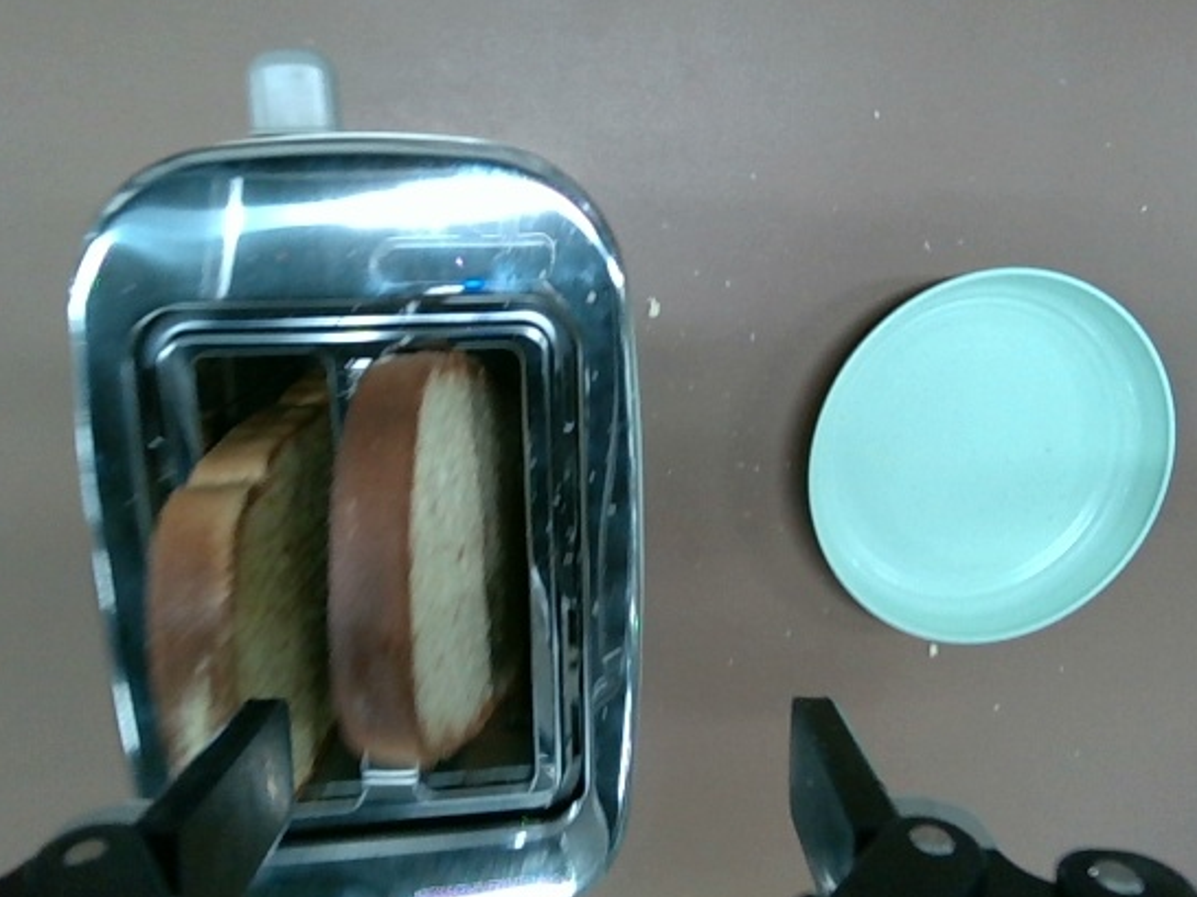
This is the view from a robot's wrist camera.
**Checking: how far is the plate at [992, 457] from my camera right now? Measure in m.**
0.451 meters

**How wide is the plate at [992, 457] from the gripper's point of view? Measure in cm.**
19.4 centimeters

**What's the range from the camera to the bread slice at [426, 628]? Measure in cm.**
19.5 centimeters

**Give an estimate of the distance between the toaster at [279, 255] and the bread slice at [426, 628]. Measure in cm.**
10.1 centimeters

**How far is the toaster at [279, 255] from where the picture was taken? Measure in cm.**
21.7 centimeters

